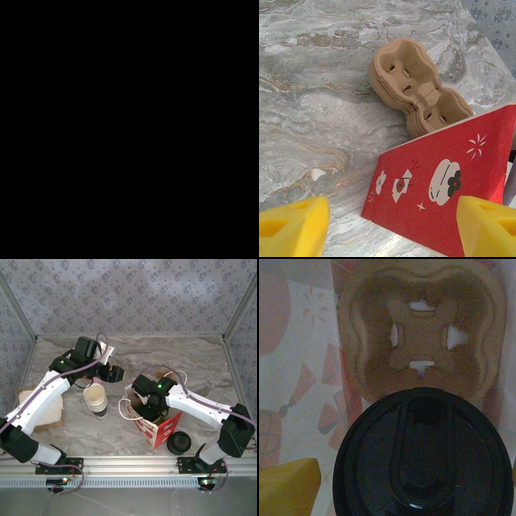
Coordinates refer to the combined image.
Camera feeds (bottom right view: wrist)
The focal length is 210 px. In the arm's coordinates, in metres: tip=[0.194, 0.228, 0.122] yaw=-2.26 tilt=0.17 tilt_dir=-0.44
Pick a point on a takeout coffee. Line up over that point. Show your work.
Takeout coffee: at (422, 457)
Going straight down, the gripper lands at: (416, 466)
Offset right in the picture ≈ 0.002 m
Offset up in the picture ≈ 0.003 m
Picture right, in the arm's axes = (cos(yaw), sin(yaw)) = (cos(-2.26), sin(-2.26)) = (-0.636, -0.772)
Picture up, in the arm's axes = (-sin(yaw), cos(yaw)) = (0.772, -0.636)
Move = offset right × picture right + offset up × picture up = 0.002 × (-0.636, -0.772) + 0.003 × (0.772, -0.636) = (0.001, -0.003) m
Target = tip + move = (0.194, 0.228) + (0.001, -0.003) = (0.195, 0.225) m
Distance to move = √(0.001² + (-0.003)²) = 0.003 m
Already lined up (within 0.02 m)? 0.003 < 0.02, so yes
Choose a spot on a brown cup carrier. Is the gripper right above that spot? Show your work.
Brown cup carrier: at (424, 328)
Going straight down, the gripper lands at: (416, 466)
Offset right in the picture ≈ 0.004 m
Offset up in the picture ≈ 0.059 m
Picture right, in the arm's axes = (cos(yaw), sin(yaw)) = (cos(-2.26), sin(-2.26)) = (-0.636, -0.772)
Picture up, in the arm's axes = (-sin(yaw), cos(yaw)) = (0.772, -0.636)
Move = offset right × picture right + offset up × picture up = 0.004 × (-0.636, -0.772) + 0.059 × (0.772, -0.636) = (0.043, -0.041) m
Target = tip + move = (0.194, 0.228) + (0.043, -0.041) = (0.237, 0.187) m
Distance to move = √(0.043² + (-0.041)²) = 0.059 m
Lined up (within 0.02 m)? 0.059 ≥ 0.02, so no
